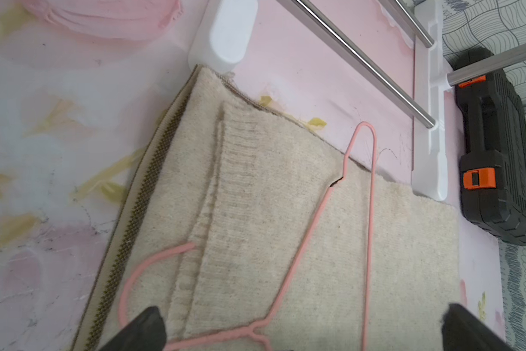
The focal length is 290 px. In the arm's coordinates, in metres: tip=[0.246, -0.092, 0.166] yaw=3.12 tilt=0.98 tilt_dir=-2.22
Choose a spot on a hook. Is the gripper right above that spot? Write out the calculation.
Hook: at (132, 279)
Where the gripper would land: (174, 282)
Error right in the image ≈ -0.024 m
Error up in the image ≈ 0.003 m
Image right, in the arm's axes = (cos(yaw), sin(yaw)) = (cos(3.12), sin(3.12)) = (-1.000, 0.022)
Image up, in the arm's axes = (-sin(yaw), cos(yaw)) = (-0.022, -1.000)
Move = error right × image right + error up × image up = -0.024 × (-1.000, 0.022) + 0.003 × (-0.022, -1.000) = (0.024, -0.004) m
New position = tip + move = (0.246, -0.092) + (0.024, -0.004) = (0.270, -0.096) m
Distance to move = √(0.024² + (-0.004)²) = 0.024 m
Lined up (within 0.02 m)? 0.024 ≥ 0.02, so no
